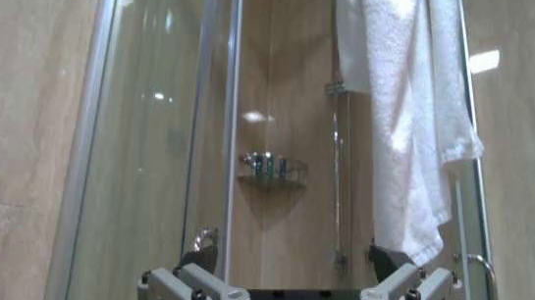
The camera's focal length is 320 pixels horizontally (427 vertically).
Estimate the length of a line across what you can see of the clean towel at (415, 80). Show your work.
Actual span ≈ 20.6 cm
Opposite edges: (354, 90), (462, 74)
Span in pixels = sqrt((462 - 354)^2 + (90 - 74)^2) = 109 px
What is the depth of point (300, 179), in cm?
145.9
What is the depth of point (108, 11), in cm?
87.1
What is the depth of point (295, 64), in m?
1.604
